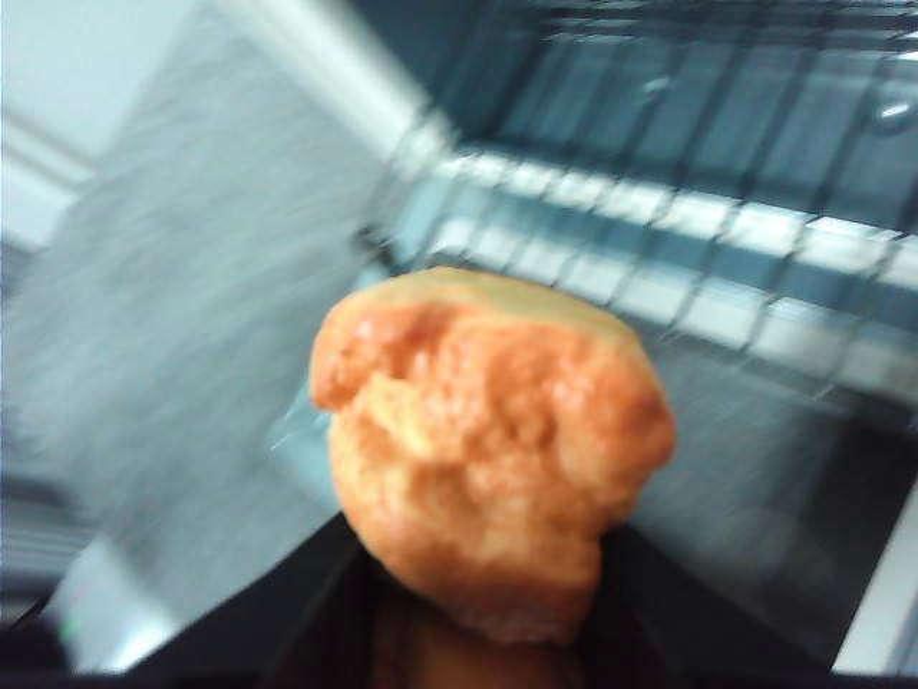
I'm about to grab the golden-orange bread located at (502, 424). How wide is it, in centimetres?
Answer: ~4.9 cm
